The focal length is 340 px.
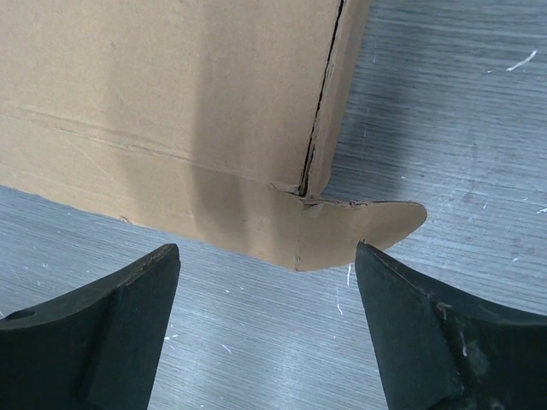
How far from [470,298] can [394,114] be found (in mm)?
114

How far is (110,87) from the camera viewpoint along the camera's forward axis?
0.142 metres

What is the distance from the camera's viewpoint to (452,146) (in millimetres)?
169

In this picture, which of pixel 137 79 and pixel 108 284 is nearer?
pixel 108 284

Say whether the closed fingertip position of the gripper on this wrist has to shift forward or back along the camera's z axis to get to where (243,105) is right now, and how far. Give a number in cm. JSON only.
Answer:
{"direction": "back", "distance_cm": 2.2}

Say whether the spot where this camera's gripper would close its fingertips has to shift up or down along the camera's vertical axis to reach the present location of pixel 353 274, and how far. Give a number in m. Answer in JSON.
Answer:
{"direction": "down", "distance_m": 0.022}

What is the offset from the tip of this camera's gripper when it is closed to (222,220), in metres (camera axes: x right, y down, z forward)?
(-0.018, -0.013, 0.000)

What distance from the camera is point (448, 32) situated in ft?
0.508

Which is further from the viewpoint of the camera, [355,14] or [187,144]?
[187,144]

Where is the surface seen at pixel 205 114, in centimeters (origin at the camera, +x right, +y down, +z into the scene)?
(-2.5, -3.8, 13.3)

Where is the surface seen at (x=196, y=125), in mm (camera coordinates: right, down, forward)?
(-29, -33, 135)

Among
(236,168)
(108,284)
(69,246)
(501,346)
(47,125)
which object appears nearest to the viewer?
(501,346)

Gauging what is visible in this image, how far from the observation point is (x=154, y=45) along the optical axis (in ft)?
0.431

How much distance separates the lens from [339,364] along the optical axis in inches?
9.00

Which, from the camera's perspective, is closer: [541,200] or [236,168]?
[236,168]

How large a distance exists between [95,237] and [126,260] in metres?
0.030

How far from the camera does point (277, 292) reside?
8.87 inches

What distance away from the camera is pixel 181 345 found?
0.872 feet

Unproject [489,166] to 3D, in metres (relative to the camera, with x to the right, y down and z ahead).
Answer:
(0.111, -0.021, 0.167)

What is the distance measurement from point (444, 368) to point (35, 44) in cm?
19.3

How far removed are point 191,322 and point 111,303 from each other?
0.589 ft

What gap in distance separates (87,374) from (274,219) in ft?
0.278

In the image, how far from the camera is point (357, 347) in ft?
0.725

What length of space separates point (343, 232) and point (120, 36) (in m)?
0.121

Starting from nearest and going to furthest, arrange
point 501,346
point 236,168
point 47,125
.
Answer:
point 501,346 < point 236,168 < point 47,125

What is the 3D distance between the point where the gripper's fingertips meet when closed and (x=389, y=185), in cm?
8.2

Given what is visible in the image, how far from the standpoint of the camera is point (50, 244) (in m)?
0.273
